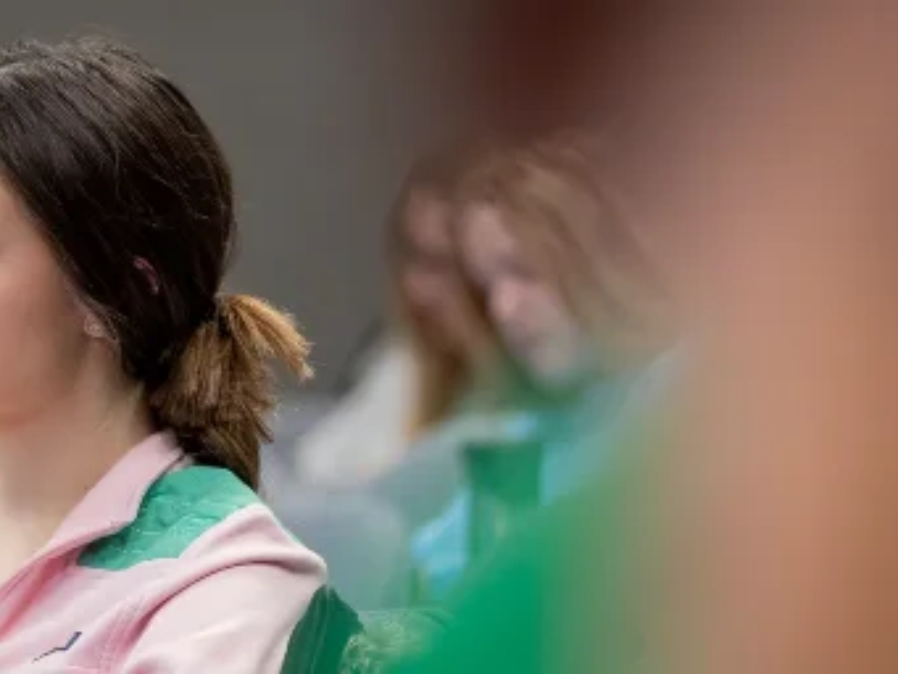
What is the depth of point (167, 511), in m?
3.406
